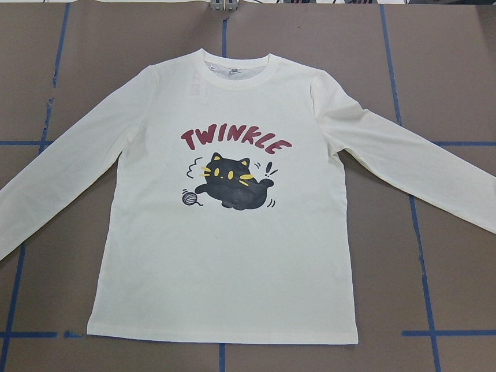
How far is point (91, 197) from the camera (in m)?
0.854
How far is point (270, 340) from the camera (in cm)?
75.3
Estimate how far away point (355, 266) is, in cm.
80.6
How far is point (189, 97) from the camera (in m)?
0.935
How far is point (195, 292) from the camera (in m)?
0.785
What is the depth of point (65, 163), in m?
0.873
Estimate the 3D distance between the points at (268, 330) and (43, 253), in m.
0.471
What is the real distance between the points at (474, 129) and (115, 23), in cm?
90.0
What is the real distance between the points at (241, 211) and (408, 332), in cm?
39.3
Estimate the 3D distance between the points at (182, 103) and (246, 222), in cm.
32.0
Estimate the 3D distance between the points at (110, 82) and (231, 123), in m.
0.305
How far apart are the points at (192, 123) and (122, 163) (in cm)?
18.0
